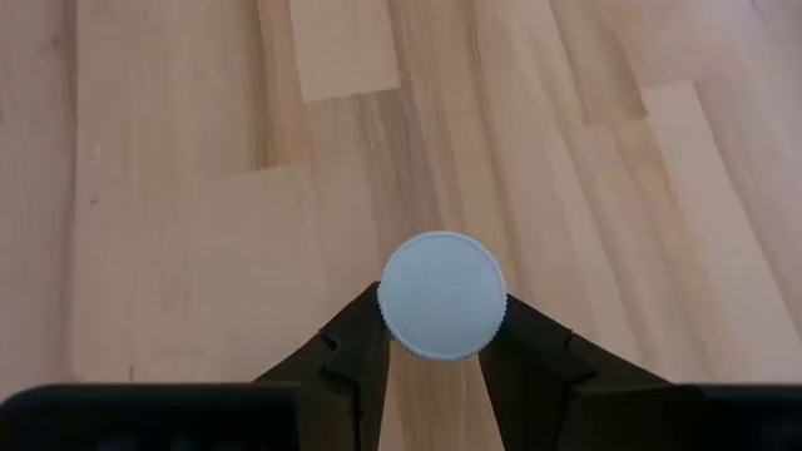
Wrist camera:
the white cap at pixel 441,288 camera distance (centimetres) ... 9
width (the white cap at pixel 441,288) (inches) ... 1
